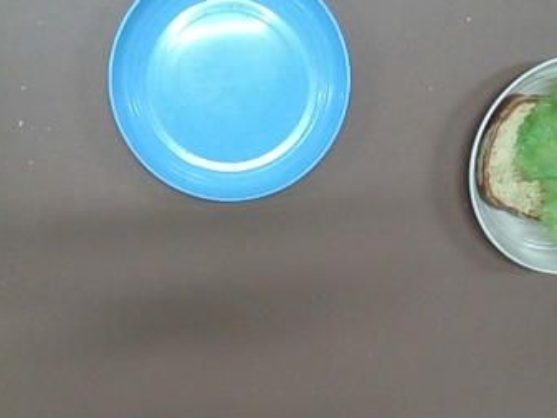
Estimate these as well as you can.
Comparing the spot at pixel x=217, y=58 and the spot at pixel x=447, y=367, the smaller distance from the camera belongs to the spot at pixel x=217, y=58.
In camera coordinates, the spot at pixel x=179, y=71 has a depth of 53.3 cm.
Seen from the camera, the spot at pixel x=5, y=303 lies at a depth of 56.1 cm.
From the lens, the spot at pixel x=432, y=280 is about 61.5 cm away.
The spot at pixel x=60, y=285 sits 56.5 cm from the camera.
